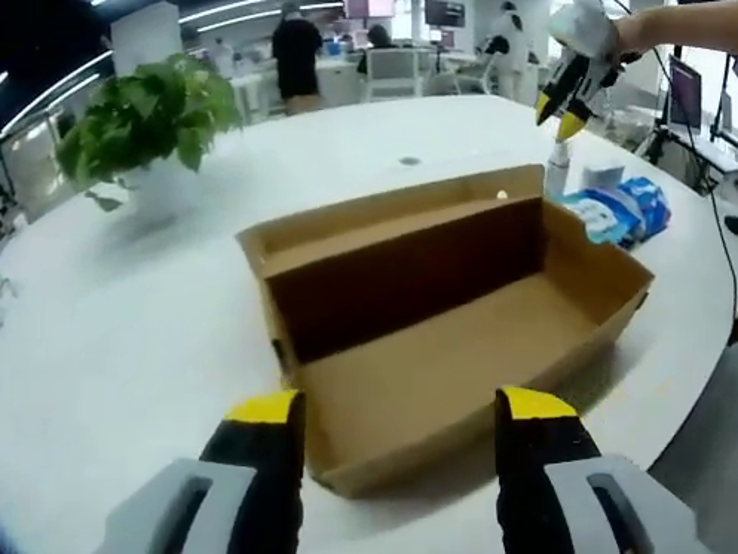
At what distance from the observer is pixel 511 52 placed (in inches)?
103.50

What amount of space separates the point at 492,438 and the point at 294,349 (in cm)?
18.2

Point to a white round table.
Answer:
[107, 331]

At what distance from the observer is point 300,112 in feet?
8.26

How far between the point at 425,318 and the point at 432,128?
626 mm

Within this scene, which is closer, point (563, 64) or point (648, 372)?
point (648, 372)

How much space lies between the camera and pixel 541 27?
3.49 meters

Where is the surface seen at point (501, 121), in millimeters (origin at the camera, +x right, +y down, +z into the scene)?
(388, -464, 793)

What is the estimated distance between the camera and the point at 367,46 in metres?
2.67

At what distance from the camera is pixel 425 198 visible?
418mm

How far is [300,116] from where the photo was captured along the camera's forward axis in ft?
3.11

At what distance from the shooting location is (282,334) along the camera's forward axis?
216mm

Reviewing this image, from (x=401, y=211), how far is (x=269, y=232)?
0.17 m

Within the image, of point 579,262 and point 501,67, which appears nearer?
point 579,262

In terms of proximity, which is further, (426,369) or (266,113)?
(266,113)

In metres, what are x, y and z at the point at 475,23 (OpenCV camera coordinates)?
(2.021, -5.085, 4.492)

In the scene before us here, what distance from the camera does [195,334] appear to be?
0.31 meters

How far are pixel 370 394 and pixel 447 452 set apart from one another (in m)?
0.08
